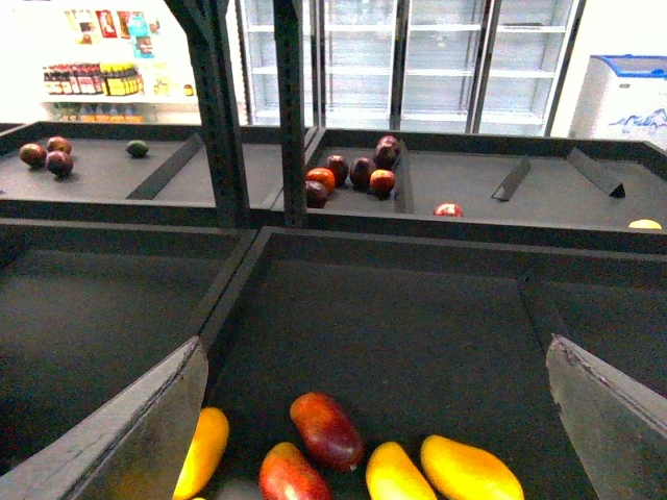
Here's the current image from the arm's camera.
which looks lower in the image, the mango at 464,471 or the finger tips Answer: The mango at 464,471.
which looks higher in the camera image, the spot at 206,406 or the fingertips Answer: The fingertips.
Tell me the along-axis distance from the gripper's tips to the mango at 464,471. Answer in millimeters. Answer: 201 millimeters.
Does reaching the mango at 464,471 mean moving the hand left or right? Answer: Right.
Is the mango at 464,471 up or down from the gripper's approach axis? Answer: Down.
